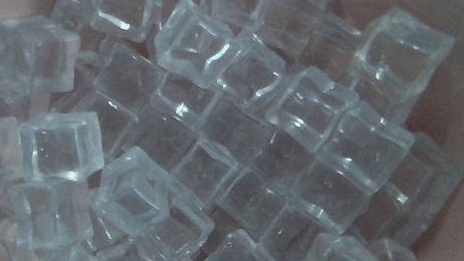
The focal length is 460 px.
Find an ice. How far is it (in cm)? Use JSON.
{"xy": [61, 142], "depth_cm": 15.7}
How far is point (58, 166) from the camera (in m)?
0.16
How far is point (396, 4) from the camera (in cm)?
16.3
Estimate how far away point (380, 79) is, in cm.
16.1
